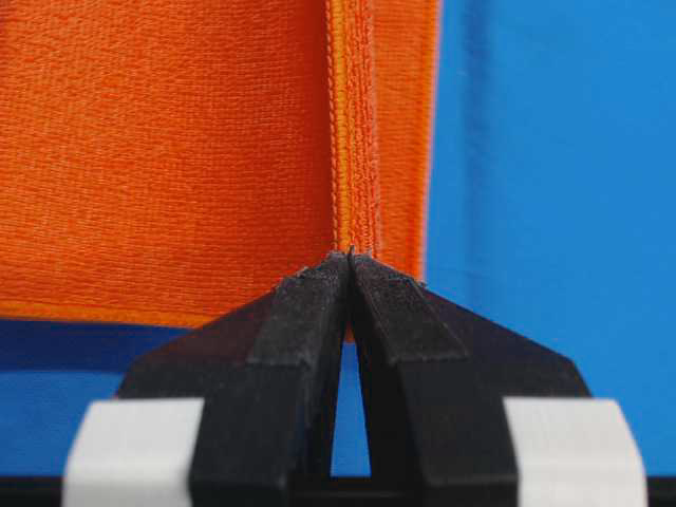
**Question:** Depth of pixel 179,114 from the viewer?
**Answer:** Roughly 20.0cm.

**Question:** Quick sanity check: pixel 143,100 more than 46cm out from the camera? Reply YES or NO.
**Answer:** NO.

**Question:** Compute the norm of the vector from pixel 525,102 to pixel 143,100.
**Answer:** Roughly 13.2cm.

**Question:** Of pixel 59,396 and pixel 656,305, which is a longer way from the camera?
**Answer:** Pixel 656,305.

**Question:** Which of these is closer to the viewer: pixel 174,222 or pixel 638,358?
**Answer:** Pixel 174,222.

